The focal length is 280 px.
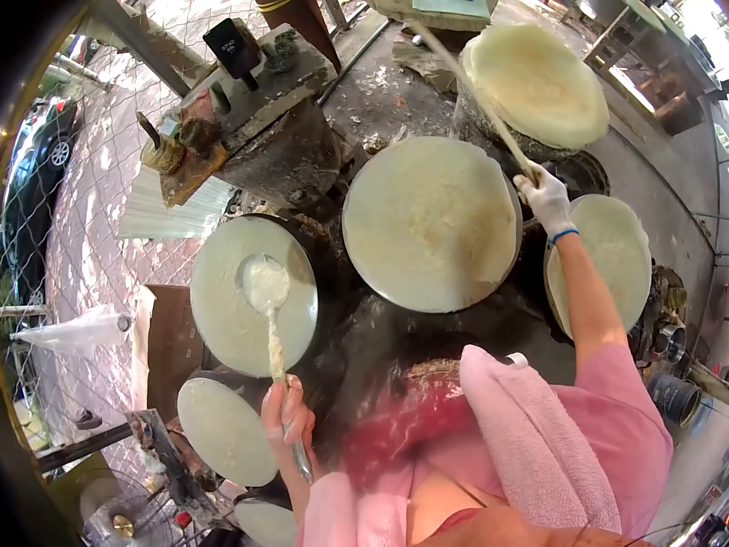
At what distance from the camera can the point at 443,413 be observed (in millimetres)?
277

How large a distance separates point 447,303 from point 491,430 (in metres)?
0.360

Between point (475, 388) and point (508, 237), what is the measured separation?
14.68 inches

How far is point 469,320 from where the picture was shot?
1.262 meters

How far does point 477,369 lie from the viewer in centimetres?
32.0

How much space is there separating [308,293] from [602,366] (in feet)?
1.815

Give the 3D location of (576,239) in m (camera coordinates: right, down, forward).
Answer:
(0.341, -0.063, 0.358)

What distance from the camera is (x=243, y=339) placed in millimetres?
622

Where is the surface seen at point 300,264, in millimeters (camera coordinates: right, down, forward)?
(-138, -20, 597)

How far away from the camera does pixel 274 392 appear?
1.069 ft

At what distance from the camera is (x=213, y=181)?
110.4 centimetres

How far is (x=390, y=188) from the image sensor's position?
0.577 m

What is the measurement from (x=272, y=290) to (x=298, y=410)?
17.8 centimetres

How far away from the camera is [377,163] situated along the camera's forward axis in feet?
1.917

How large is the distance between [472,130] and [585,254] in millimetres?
537

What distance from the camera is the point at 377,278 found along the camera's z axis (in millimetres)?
577

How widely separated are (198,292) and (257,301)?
363mm

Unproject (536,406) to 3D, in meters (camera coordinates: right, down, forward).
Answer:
(0.169, 0.133, 0.219)
